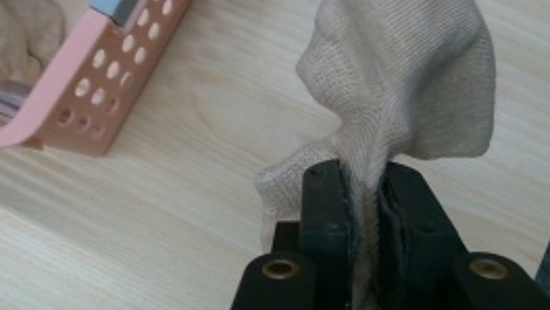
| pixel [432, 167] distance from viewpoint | 24.1 cm |
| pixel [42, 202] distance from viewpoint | 26.3 cm |
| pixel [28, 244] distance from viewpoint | 25.9 cm |
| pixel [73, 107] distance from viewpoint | 21.2 cm |
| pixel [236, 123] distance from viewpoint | 25.8 cm |
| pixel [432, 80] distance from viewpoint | 10.3 cm |
